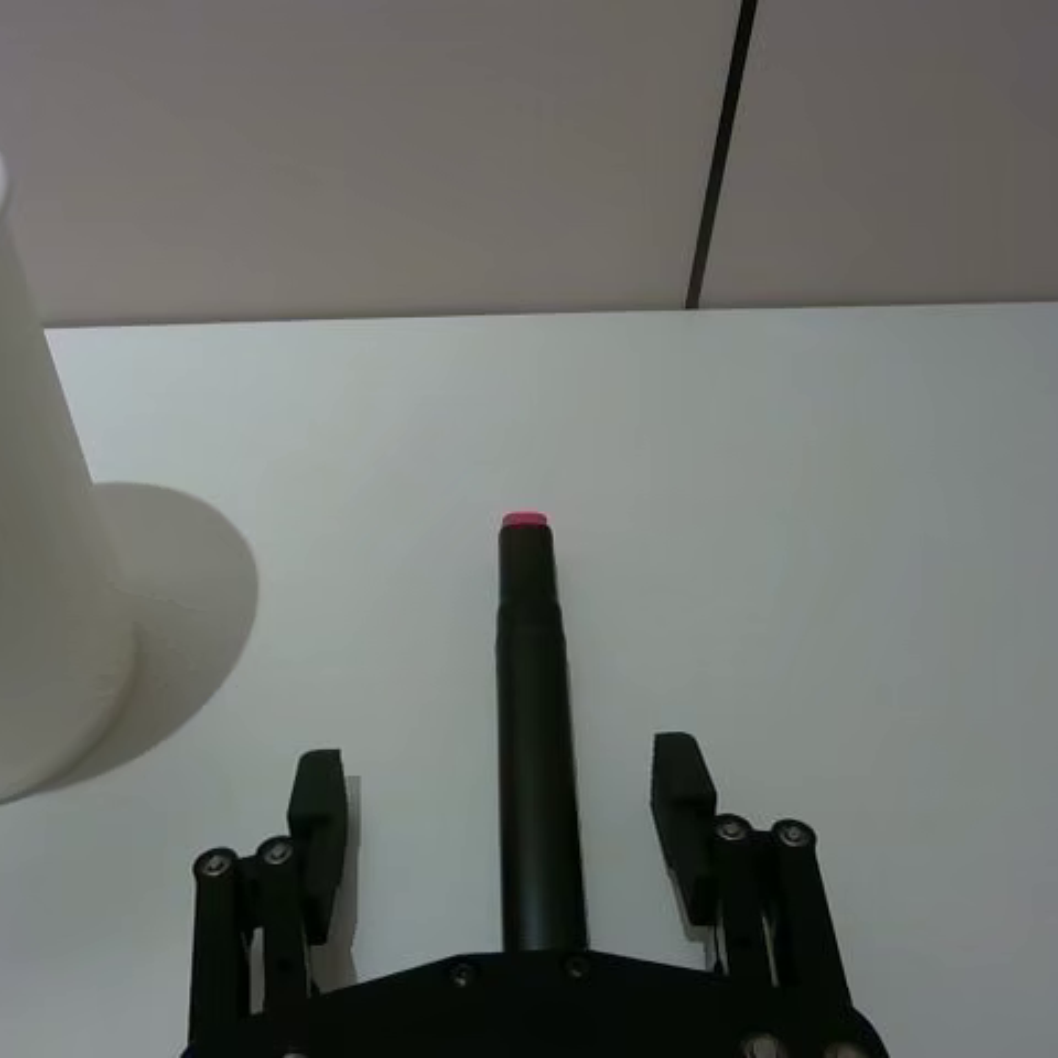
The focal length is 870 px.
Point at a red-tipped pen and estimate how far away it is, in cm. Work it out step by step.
Position in the image: (530, 640)
Edge pixels: (498, 735), (571, 731)
Apparent span = √((571 - 498)² + (735 - 731)²) = 73 px
Physical span ≈ 1.5 cm
Distance = focal length × physical span / apparent span = 870 × 1.5 / 73 = 17.9 cm
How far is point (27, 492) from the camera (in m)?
0.15
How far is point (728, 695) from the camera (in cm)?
20.2
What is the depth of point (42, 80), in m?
0.24
